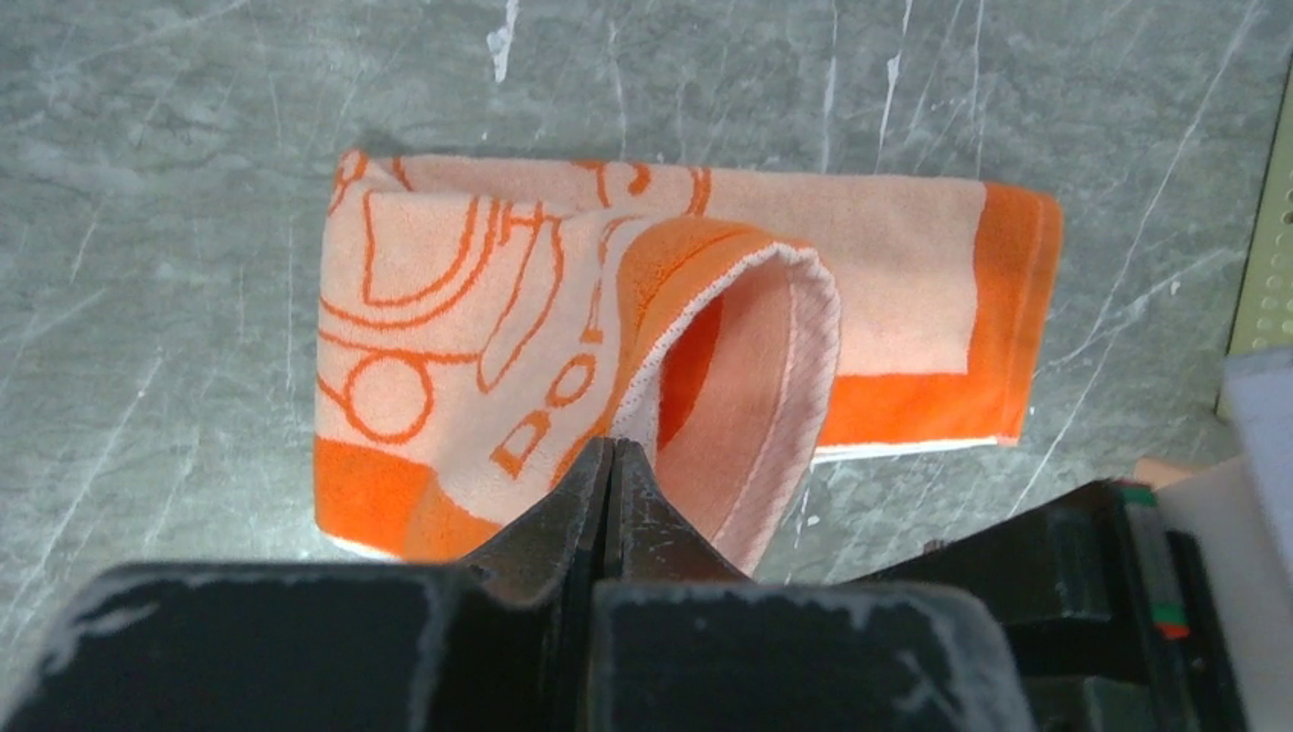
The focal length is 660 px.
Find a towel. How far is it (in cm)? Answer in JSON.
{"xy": [761, 321], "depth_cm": 18.2}
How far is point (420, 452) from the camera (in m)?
0.334
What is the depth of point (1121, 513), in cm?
12.9
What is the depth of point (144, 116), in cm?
30.7
